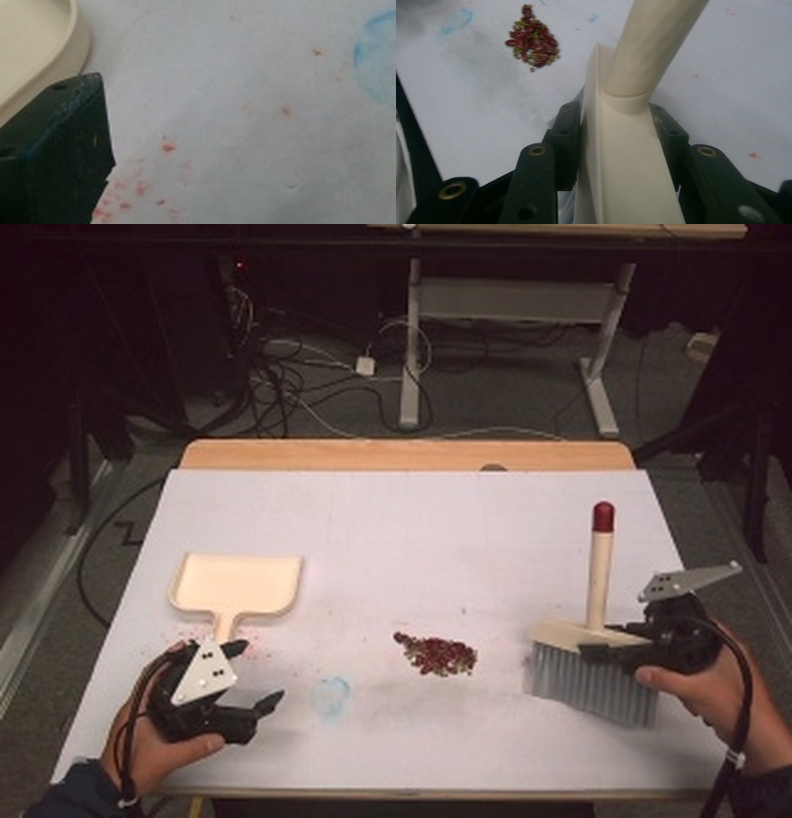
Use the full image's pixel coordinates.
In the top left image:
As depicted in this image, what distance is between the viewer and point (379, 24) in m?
0.167

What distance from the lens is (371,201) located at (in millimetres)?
132

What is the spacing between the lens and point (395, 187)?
13.3 cm

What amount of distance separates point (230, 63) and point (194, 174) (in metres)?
0.049

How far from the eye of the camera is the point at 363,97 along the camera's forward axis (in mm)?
152

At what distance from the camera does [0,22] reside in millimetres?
220

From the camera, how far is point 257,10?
187mm

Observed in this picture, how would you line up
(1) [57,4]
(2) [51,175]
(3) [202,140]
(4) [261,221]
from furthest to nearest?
(1) [57,4] → (3) [202,140] → (4) [261,221] → (2) [51,175]

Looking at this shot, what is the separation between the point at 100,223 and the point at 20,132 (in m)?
0.077

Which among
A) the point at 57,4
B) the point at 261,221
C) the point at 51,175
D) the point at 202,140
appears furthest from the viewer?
the point at 57,4

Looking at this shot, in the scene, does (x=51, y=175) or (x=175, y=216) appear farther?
(x=175, y=216)

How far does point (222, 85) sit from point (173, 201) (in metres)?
0.050

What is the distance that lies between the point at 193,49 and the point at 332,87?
61 millimetres

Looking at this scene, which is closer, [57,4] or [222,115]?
[222,115]

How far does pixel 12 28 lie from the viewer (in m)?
0.216

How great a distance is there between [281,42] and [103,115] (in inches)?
3.66

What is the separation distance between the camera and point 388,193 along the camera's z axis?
132mm

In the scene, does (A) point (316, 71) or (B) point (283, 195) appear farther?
(A) point (316, 71)

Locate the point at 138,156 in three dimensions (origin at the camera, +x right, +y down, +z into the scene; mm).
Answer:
(-22, 17, 163)

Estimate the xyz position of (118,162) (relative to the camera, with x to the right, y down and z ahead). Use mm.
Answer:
(-30, 19, 164)

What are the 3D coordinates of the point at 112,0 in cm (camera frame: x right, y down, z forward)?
(-4.1, -5.3, 21.3)

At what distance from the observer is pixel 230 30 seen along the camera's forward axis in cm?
18.5
